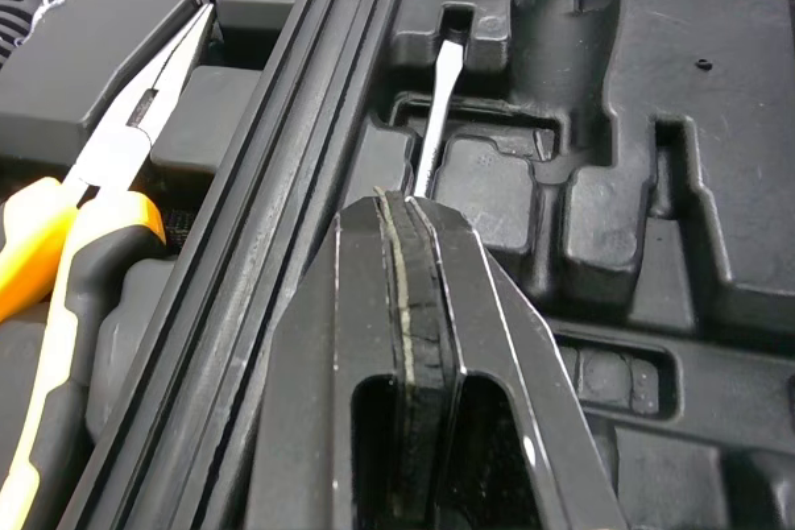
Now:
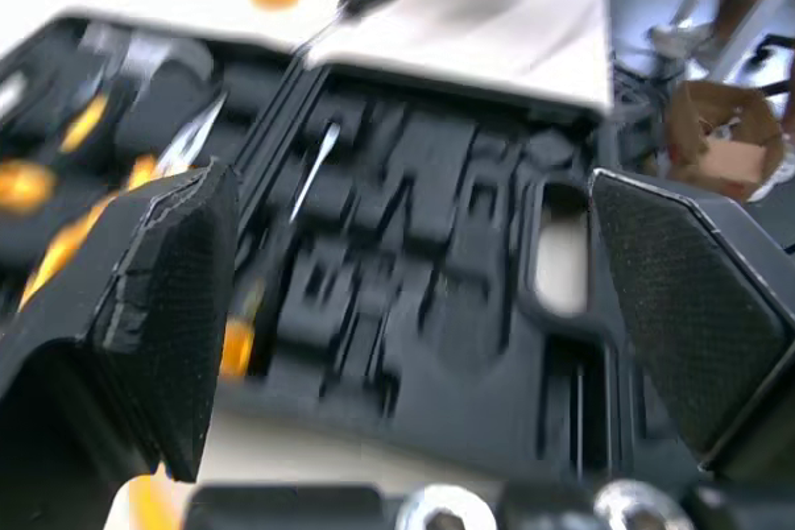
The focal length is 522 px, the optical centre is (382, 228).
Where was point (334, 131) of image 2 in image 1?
[459, 38]
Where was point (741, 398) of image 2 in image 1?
on the gripper
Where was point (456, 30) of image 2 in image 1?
out of view
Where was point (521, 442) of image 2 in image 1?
out of view
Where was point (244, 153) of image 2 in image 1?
[263, 125]
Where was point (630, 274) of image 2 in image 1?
on the gripper
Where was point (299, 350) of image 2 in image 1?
out of view
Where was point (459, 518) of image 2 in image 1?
moved
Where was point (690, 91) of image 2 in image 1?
out of view
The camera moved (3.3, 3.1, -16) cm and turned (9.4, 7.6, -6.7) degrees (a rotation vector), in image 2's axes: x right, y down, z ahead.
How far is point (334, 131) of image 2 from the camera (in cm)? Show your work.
Match in image 1: (459, 38)
Lens distortion: small
Corrected for the turn = (459, 38) rotated by (-9.4, -7.6, 6.7) degrees = (403, 138)
Shift in x = 403 − 334 = 69 px
Pixels from centre = 403 − 382 = 21 px
Depth = (focal length × move right − pixels from centre × move ahead) ÷ shift = (522 × 3.3 − 21 × (-16)) ÷ 69 = (1722.6 − (-336)) ÷ 69 = 2058.6 ÷ 69 = 29.8 cm
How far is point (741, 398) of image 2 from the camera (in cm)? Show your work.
Match in image 1: it moves with the camera, so can't triangulate
Depth ≈ 6.2 cm
